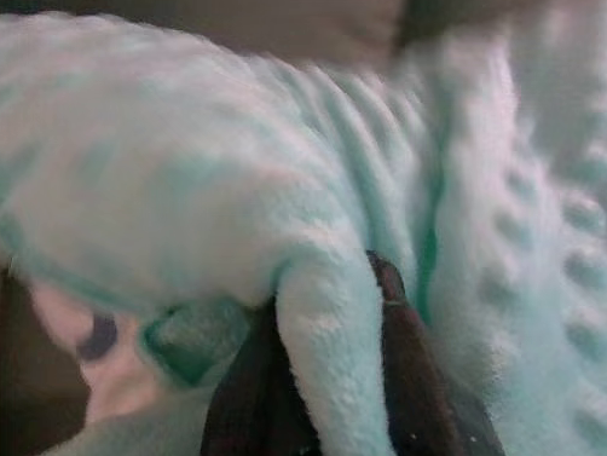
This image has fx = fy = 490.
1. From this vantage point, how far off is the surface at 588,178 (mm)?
127mm
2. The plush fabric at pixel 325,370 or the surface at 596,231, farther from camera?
the surface at 596,231
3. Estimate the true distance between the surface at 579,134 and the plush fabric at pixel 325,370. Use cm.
11.2cm
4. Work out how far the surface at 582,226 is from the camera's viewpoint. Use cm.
11.7cm
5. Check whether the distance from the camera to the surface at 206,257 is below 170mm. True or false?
true
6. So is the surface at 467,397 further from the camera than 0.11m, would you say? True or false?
false
